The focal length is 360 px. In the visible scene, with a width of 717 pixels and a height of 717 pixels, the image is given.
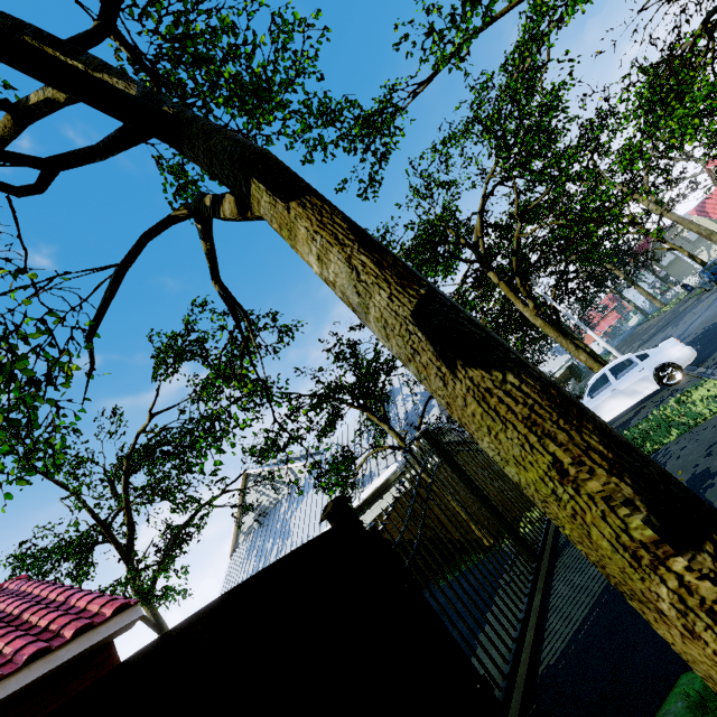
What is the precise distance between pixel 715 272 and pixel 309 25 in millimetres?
27617

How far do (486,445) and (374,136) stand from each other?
14596 mm

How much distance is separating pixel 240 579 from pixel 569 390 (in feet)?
80.7

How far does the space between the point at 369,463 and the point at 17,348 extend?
1157 centimetres

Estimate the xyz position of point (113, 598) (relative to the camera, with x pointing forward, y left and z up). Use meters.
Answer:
(6.46, 4.41, -4.33)

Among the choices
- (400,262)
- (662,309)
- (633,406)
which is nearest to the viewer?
(400,262)

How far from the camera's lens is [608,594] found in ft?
13.6

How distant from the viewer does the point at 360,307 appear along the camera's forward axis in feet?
7.53

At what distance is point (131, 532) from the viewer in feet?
56.6

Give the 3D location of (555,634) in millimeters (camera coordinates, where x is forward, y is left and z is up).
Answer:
(4234, -2322, -3262)

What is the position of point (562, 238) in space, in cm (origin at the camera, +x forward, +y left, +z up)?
(1625, -927, 546)

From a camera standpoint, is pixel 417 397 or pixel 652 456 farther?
pixel 417 397

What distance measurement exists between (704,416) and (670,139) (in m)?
7.93

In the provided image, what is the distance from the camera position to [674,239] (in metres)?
58.4

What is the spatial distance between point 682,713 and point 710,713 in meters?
0.24

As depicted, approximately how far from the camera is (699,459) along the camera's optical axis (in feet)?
17.7

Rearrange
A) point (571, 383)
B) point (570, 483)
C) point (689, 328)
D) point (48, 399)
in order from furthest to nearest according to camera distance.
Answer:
point (571, 383) > point (689, 328) > point (48, 399) > point (570, 483)

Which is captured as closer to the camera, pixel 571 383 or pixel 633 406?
pixel 633 406

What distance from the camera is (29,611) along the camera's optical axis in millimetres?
6801

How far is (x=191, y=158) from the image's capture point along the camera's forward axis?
3.25m

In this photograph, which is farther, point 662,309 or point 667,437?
point 662,309

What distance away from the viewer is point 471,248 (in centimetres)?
1877

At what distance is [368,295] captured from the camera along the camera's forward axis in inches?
87.4
